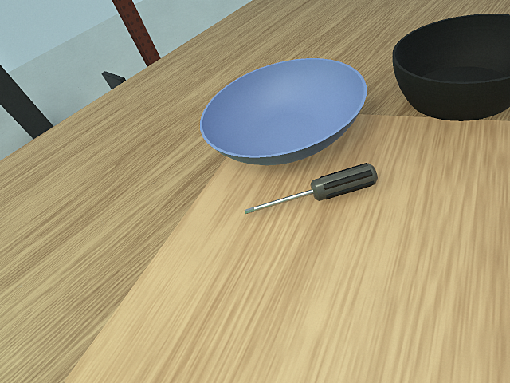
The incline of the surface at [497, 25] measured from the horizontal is 82 degrees.
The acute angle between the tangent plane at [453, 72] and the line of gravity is 90 degrees.
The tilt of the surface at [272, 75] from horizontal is 60 degrees.
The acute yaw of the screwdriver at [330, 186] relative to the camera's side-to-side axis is 9 degrees.
